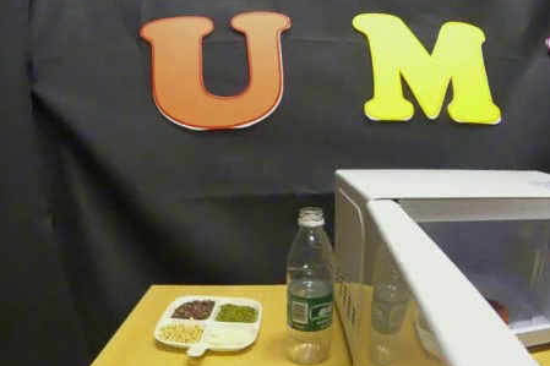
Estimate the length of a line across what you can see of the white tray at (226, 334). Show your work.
Actual size ~ 14.8 cm
Edge pixels: (156, 326), (260, 326)
Size in the image = 260 - 156 = 104 px
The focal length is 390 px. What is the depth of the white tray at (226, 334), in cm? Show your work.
Depth = focal length * actual size / size in the image = 390 * 14.8 / 104 = 55.5 cm
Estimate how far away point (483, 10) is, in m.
0.63
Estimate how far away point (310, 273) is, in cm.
43.4
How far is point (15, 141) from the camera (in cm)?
63.9
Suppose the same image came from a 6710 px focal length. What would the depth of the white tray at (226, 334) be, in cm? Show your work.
Depth = focal length * actual size / size in the image = 6710 * 14.8 / 104 = 954.9 cm
